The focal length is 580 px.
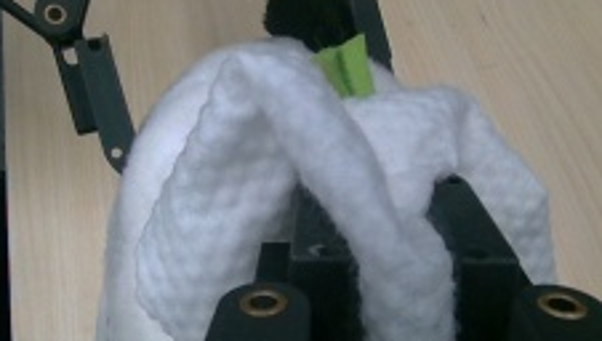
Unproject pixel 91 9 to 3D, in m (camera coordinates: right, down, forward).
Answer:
(-0.149, -0.116, 0.418)

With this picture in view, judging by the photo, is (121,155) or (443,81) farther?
(443,81)

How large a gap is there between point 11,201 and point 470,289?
0.33m

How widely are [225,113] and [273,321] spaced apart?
0.03 meters

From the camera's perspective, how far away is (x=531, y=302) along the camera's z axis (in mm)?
69

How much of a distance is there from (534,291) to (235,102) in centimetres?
4.8

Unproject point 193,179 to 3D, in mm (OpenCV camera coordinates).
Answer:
(-17, 1, 91)

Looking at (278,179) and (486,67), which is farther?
(486,67)

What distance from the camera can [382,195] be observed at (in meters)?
0.08

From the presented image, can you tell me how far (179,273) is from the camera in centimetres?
9.4

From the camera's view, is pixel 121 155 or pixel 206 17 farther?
pixel 206 17

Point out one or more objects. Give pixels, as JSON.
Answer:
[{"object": "white cloth", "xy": [289, 169]}]

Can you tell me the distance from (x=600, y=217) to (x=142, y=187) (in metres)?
0.32

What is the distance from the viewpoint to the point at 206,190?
0.09m

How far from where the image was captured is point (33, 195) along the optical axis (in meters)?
0.35

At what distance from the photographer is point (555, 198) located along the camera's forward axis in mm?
367

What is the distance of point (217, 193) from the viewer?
90 millimetres

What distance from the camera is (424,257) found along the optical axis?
0.07 metres
